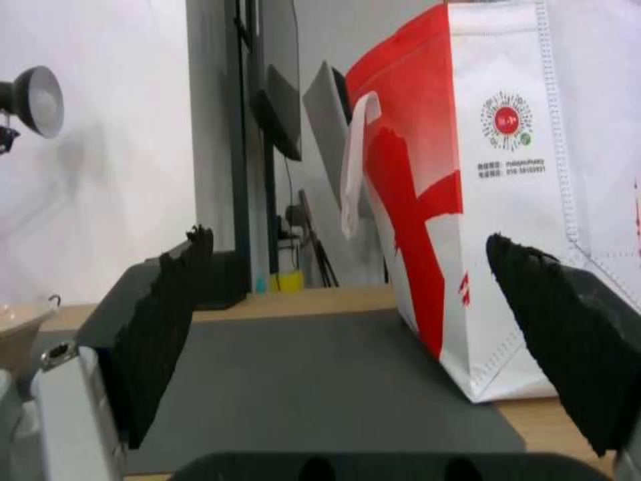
In the real scene, the bag near (494, 201) and the spot at (338, 384) are separated by 20.2 cm, point to point.
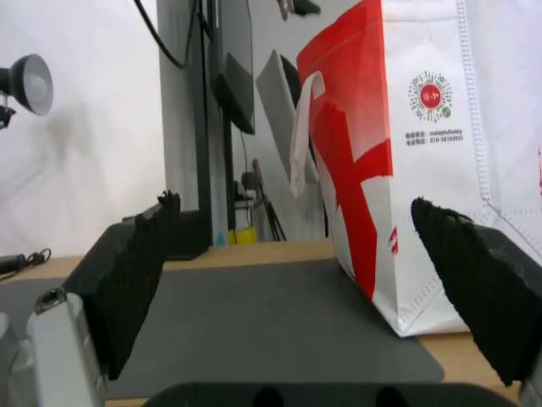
In the real scene, the bag near (429, 170) and the spot at (389, 72) are separated by 8.9 cm, point to point.
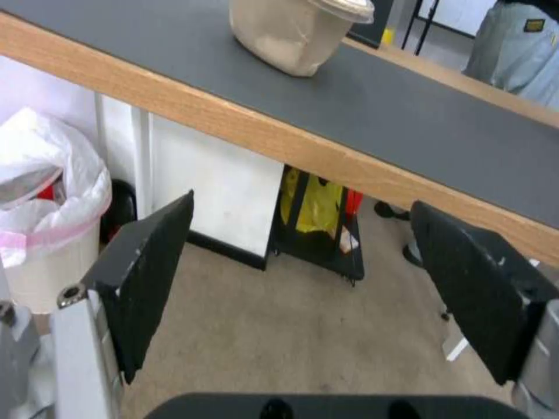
In the real scene, the spot at (453, 29) and the beige bowl near (297, 31) are separated by 275.1 cm, point to point.
